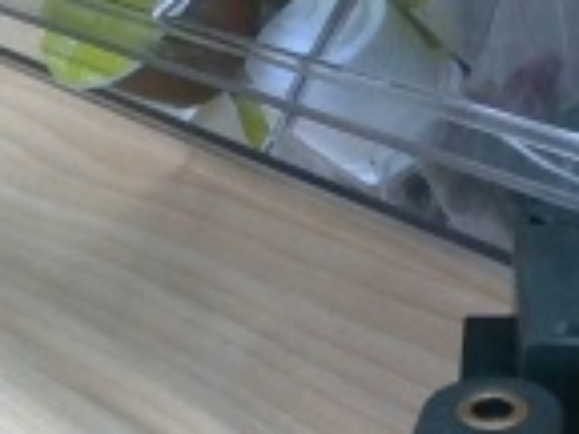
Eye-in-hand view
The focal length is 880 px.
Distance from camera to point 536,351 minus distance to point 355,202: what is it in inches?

-3.0

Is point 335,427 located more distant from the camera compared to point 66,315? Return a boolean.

false

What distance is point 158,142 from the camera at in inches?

13.3

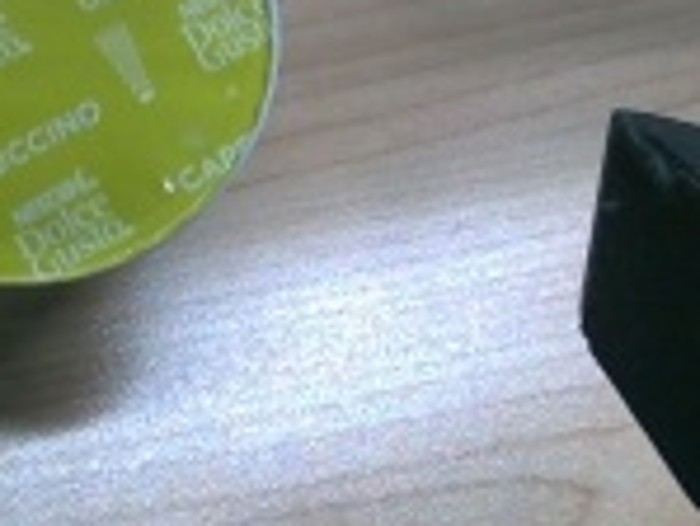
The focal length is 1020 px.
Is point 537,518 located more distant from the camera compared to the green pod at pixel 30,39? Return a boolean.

true

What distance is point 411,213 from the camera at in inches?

6.1

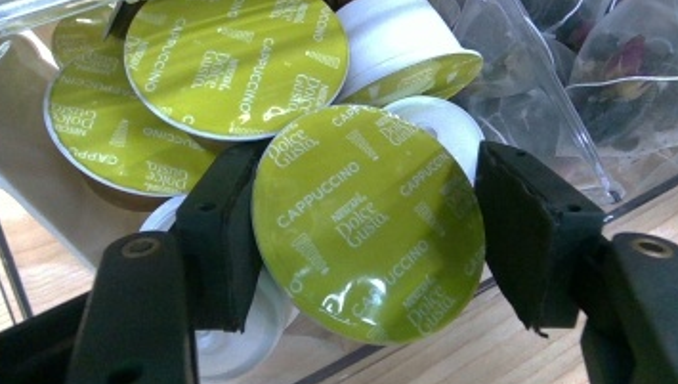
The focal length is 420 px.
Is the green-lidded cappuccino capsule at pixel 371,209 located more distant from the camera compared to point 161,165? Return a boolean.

false

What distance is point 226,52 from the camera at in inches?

3.8

